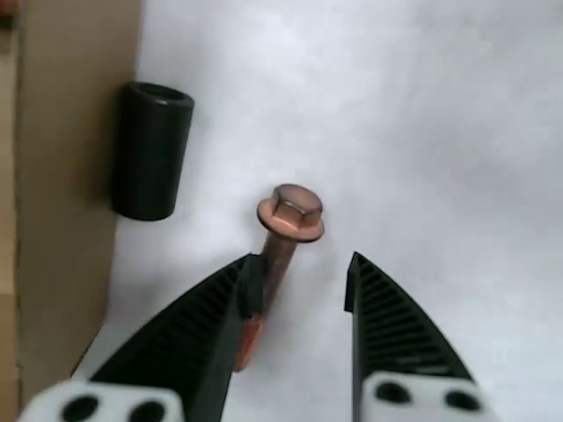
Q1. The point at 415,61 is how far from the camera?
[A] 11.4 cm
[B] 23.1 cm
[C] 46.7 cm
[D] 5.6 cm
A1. A

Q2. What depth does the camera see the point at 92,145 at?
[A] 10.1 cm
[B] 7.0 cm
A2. A

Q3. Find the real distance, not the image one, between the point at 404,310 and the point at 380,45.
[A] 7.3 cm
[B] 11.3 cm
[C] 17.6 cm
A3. A

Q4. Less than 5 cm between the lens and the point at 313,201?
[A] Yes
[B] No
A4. B

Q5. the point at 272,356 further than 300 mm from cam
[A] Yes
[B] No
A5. B

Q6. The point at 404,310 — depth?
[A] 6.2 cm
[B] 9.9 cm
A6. B

